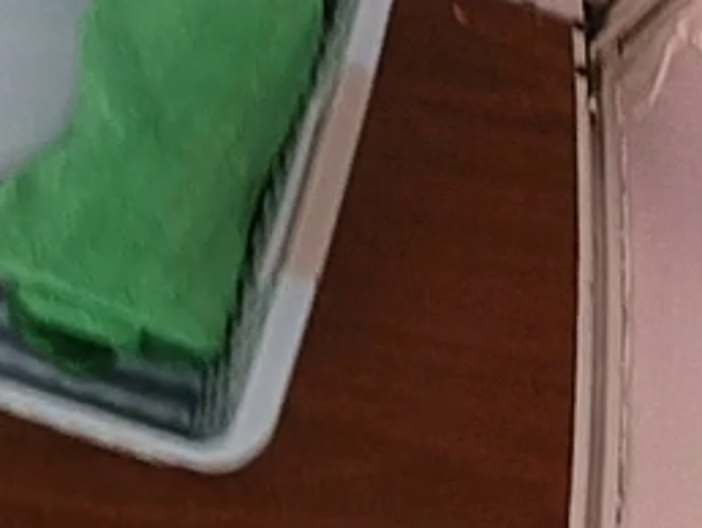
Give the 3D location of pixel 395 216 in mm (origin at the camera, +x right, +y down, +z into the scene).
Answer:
(19, -20, 394)

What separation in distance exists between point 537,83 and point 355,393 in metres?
0.185

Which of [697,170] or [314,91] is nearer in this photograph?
[314,91]

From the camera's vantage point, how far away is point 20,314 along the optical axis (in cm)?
28.6

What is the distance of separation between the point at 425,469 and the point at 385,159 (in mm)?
134

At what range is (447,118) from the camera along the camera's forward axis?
0.419 metres

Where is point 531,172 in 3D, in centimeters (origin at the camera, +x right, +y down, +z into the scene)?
(8.5, -4.2, 42.5)

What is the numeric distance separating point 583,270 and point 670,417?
3.20 inches

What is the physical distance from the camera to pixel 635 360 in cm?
44.6

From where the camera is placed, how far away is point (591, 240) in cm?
42.5

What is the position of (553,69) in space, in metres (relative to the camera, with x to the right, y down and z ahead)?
(0.103, -0.096, 0.450)

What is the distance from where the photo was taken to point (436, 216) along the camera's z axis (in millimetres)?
400

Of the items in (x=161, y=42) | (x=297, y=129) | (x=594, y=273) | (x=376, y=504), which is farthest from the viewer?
(x=594, y=273)

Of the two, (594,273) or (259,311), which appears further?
(594,273)

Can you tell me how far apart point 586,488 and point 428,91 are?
0.192 meters

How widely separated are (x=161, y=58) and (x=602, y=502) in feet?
0.917

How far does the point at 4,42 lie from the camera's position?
13.97 inches

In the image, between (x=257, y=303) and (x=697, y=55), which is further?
(x=697, y=55)

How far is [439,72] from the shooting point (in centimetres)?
42.7

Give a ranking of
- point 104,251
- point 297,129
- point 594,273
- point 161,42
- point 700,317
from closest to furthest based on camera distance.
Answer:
point 104,251 → point 161,42 → point 297,129 → point 700,317 → point 594,273

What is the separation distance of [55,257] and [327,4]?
147mm

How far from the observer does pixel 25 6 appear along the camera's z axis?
14.30 inches

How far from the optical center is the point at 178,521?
324 millimetres
